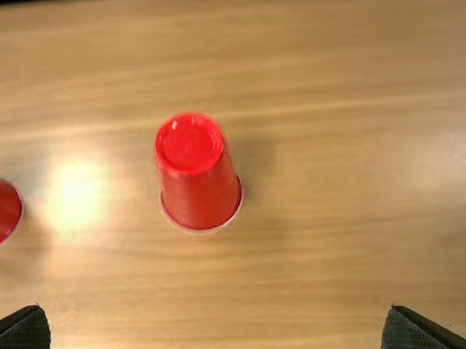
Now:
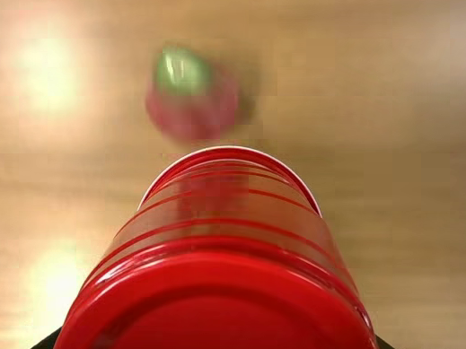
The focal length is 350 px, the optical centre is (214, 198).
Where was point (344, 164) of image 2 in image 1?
[309, 230]
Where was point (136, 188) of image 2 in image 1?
[168, 250]
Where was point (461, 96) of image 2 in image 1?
[382, 185]
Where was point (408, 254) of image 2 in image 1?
[361, 292]
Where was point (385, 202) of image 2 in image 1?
[341, 255]
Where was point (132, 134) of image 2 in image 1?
[166, 214]
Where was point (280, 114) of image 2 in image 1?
[264, 199]
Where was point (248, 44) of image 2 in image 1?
[241, 158]
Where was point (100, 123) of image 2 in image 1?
[145, 208]
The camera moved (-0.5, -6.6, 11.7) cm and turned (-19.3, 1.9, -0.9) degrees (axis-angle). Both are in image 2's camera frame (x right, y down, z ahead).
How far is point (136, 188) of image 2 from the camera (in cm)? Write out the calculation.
Match in image 1: (168, 250)
Lens distortion: small
With the camera's turn undone = (168, 250) rotated by (19.3, -1.9, 0.9) degrees = (156, 130)
Shift in y = 130 - 188 = -58 px
Pixels from centre = 130 - 198 = -68 px
Depth = (focal length · move down - pixels from centre · move ahead) / shift = (350 · (-6.6) - (-68) · 11.7) / (-58) = (-2310 - (-795.6)) / (-58) = -1514.4 / (-58) = 26.1 cm
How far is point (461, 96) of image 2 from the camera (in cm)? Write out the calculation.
Match in image 1: (382, 185)
Lens distortion: small
With the camera's turn undone = (382, 185) rotated by (19.3, -1.9, 0.9) degrees = (380, 65)
Shift in x = 380 - 461 = -81 px
Pixels from centre = 380 - 214 = 166 px
Depth = (focal length · move right - pixels from centre · move ahead) / shift = (350 · (-0.5) - 166 · 11.7) / (-81) = (-175 - 1942.2) / (-81) = -2117.2 / (-81) = 26.1 cm
